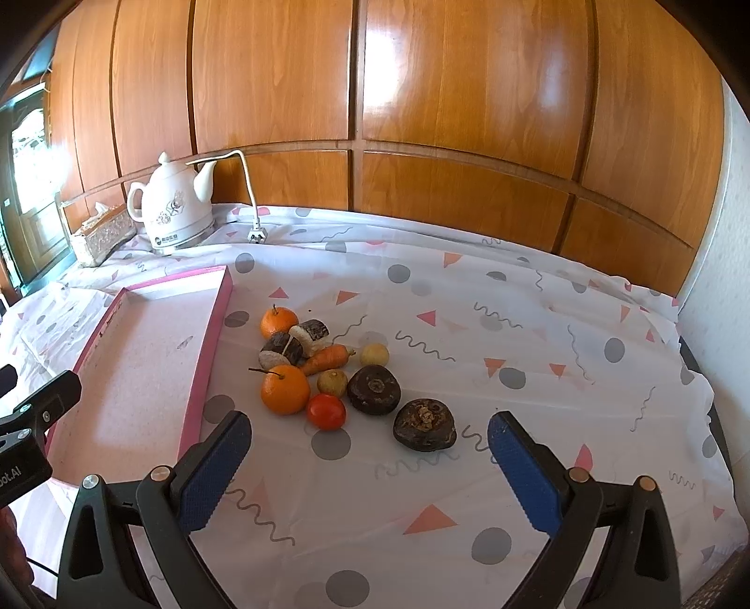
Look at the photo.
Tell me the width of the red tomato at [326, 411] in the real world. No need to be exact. Maybe 3 cm.
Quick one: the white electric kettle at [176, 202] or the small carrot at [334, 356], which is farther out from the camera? That's the white electric kettle.
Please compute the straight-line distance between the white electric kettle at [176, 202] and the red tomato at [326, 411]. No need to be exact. The distance is about 47 cm.
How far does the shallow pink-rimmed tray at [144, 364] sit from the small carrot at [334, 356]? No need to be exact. It comes to 22 cm.
